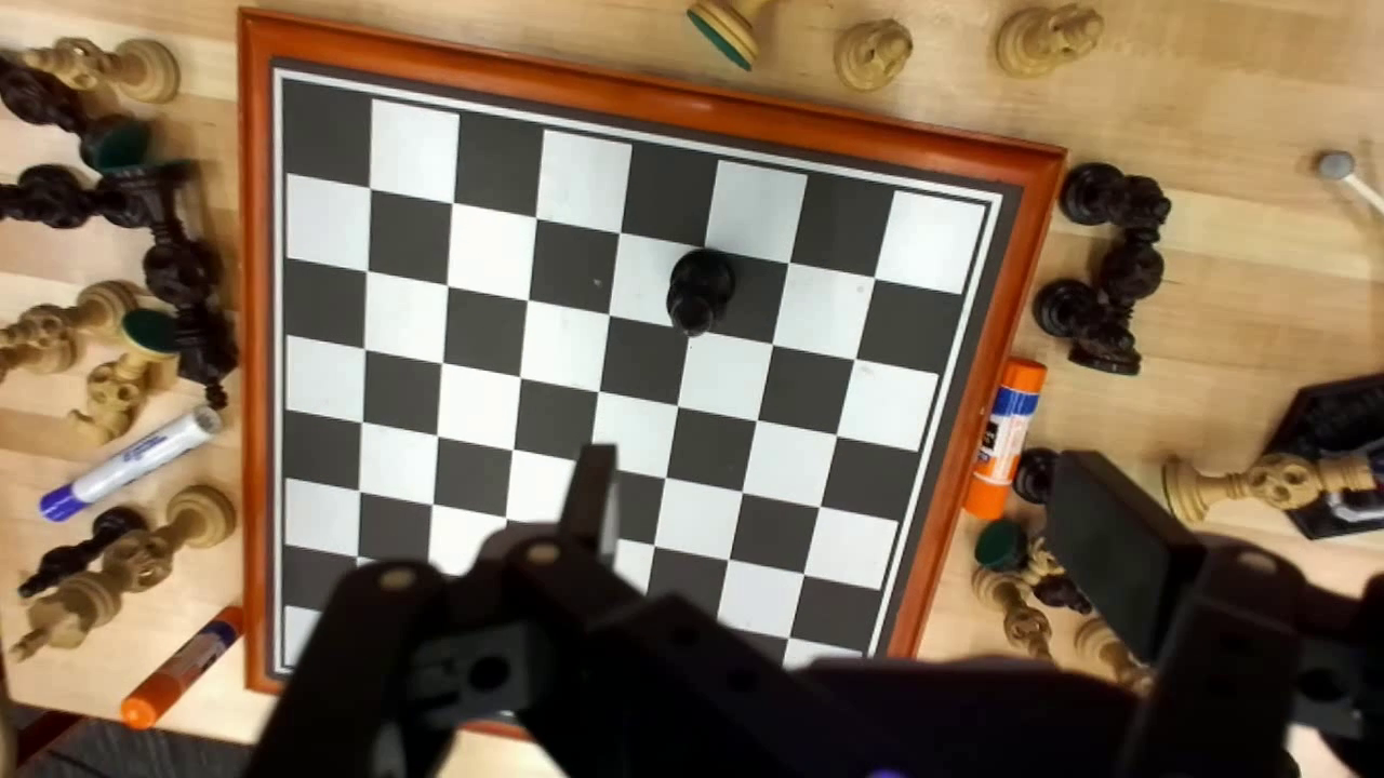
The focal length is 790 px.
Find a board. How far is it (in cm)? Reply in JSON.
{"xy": [487, 400], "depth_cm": 40.0}
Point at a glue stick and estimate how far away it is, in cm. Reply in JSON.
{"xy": [1005, 437], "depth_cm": 38.5}
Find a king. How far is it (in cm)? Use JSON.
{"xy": [702, 290], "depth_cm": 34.6}
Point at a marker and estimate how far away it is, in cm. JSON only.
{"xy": [130, 465], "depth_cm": 43.1}
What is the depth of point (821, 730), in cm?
7.3
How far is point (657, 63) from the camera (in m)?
0.360
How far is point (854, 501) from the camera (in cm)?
40.1
